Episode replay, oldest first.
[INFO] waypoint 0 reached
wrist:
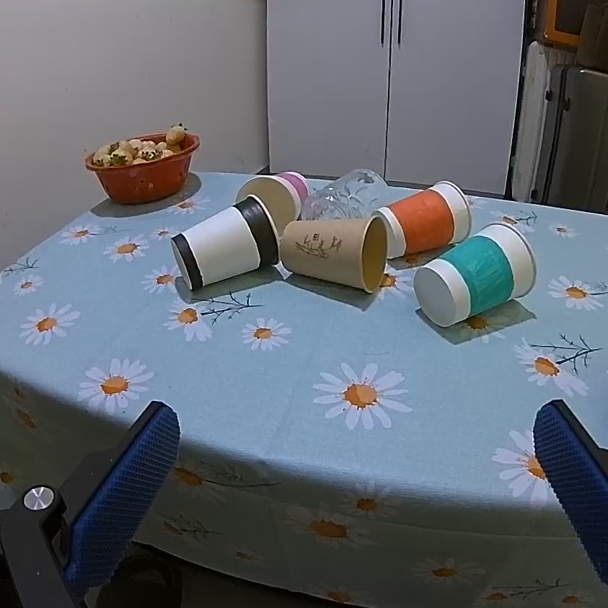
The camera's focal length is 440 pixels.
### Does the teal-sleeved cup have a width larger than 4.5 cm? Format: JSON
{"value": true}

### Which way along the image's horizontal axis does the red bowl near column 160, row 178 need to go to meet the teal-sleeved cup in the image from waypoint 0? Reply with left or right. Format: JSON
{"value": "right"}

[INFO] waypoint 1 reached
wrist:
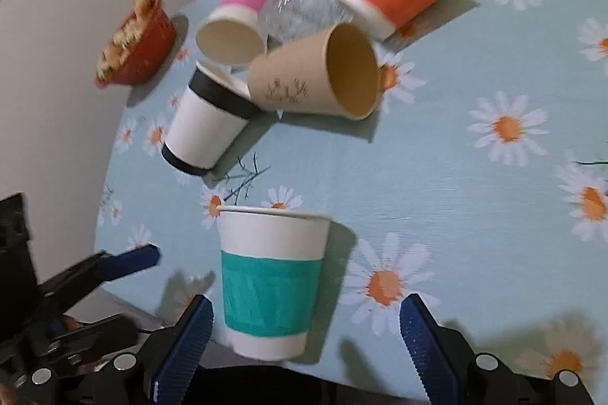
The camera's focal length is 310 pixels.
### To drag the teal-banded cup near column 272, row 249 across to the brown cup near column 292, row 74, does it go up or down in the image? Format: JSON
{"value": "up"}

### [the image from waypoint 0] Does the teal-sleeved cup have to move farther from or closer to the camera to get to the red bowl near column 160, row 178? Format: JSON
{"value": "farther"}

